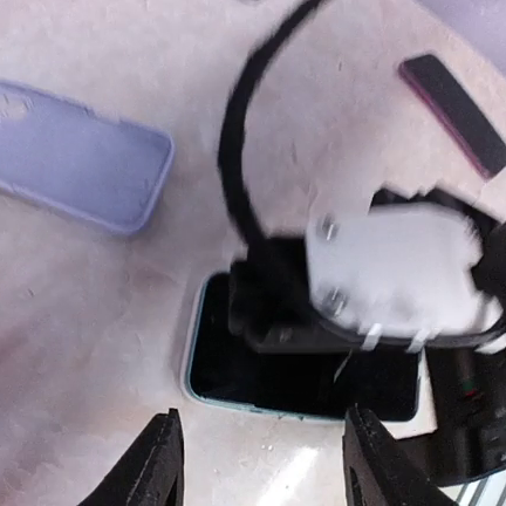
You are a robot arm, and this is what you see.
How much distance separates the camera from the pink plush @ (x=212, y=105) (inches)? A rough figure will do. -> I don't see the pink plush anywhere in the frame.
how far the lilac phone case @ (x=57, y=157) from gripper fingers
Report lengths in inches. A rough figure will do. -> Something like 8 inches.
